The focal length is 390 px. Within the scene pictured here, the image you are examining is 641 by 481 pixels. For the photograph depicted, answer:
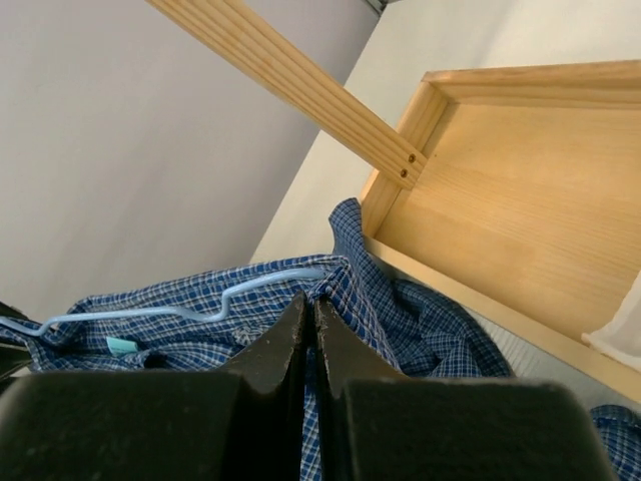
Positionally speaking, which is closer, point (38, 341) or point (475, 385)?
point (475, 385)

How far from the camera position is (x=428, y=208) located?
1.551 ft

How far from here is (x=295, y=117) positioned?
801 millimetres

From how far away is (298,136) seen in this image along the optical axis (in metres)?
0.82

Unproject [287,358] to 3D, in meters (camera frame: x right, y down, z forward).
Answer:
(-0.007, 0.025, 0.085)

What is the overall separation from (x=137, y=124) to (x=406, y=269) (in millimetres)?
536

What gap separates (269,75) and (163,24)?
1.305ft

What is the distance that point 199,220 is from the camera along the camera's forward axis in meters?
0.78

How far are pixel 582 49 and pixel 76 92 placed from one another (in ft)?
2.27

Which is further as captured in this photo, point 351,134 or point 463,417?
point 351,134

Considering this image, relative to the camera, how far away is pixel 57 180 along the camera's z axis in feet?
2.11

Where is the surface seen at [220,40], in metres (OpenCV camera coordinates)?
(-0.087, -0.178, 0.341)

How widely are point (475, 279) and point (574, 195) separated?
11.5 cm

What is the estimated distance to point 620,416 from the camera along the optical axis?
0.26 meters

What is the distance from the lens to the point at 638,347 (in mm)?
270

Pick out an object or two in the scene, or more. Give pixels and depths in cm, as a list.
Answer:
- shirt [401, 321]: 40.7 cm

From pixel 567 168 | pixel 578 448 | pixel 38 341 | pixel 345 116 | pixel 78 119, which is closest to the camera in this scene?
pixel 578 448

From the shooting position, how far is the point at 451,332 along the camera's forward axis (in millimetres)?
379
